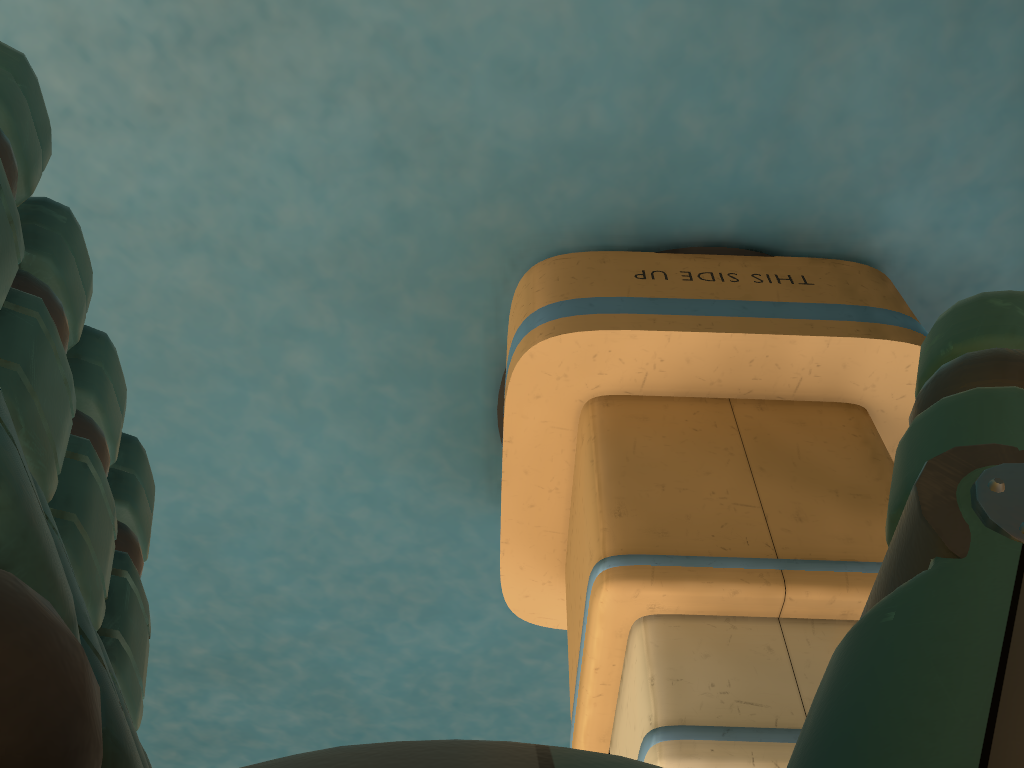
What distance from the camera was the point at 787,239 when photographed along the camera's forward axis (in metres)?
1.059

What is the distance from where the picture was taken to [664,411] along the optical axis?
3.076ft

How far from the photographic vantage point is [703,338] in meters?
0.914

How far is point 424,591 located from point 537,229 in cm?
70.8

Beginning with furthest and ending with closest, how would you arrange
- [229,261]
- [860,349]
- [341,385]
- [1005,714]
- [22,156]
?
[341,385], [229,261], [860,349], [22,156], [1005,714]

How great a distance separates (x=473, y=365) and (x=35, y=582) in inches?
44.24

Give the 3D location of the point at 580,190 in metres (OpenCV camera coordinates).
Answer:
(0.082, -0.232, 1.027)

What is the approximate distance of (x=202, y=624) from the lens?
5.045ft

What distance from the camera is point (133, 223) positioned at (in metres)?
1.066

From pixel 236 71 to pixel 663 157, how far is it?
49.2 centimetres

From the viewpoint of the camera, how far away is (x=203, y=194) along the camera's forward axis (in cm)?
104.1

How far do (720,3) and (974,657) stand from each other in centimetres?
92.9

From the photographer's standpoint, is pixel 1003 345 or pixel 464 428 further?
pixel 464 428

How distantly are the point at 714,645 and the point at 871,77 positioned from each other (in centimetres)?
63.6

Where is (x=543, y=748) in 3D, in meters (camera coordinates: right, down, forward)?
(0.002, 0.019, 0.044)

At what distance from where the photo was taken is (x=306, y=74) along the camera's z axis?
952mm

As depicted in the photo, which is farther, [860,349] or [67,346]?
[860,349]

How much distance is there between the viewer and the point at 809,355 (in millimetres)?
924

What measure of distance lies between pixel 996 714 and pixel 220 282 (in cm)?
112.6

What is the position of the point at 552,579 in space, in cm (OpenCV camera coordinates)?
(5.4, 26.1, 114.4)

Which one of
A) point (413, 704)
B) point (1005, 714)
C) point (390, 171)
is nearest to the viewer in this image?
point (1005, 714)

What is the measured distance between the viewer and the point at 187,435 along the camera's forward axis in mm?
1272

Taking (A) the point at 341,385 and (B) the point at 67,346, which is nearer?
(B) the point at 67,346
